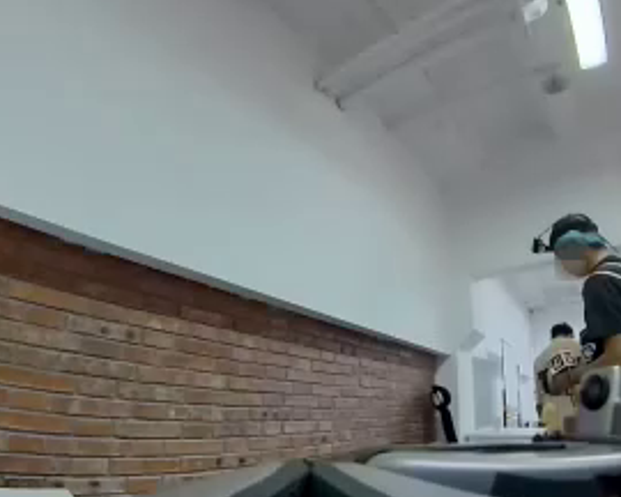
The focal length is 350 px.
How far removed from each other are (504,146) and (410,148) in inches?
36.36

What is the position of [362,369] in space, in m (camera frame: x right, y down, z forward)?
(0.309, 0.710, 1.959)

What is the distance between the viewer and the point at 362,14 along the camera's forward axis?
2.06m

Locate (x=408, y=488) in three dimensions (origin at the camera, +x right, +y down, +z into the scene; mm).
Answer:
(26, 63, 77)

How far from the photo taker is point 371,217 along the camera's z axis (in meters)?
2.21

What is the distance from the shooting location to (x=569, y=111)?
2.59 metres

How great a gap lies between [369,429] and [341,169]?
1.56 meters

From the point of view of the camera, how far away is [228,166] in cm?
138.8

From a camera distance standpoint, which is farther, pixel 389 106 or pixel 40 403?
pixel 389 106

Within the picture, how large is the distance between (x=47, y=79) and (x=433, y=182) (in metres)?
3.26

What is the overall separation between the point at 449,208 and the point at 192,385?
3.00 m

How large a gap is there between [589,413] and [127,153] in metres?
1.25

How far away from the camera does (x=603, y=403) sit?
120 mm

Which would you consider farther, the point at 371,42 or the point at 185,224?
the point at 371,42

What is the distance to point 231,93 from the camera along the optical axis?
1.51m

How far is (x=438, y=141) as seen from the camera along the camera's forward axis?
10.030 feet

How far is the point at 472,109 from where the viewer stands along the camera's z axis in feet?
8.91

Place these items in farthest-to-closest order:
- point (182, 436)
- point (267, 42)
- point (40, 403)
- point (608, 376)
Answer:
1. point (267, 42)
2. point (182, 436)
3. point (40, 403)
4. point (608, 376)

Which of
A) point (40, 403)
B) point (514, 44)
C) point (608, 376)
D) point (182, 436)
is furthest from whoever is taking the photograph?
point (514, 44)

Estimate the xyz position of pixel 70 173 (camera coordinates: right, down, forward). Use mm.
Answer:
(-692, -232, 893)

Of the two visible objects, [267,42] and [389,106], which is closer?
[267,42]

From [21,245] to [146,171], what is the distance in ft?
1.49

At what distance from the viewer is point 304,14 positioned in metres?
2.07
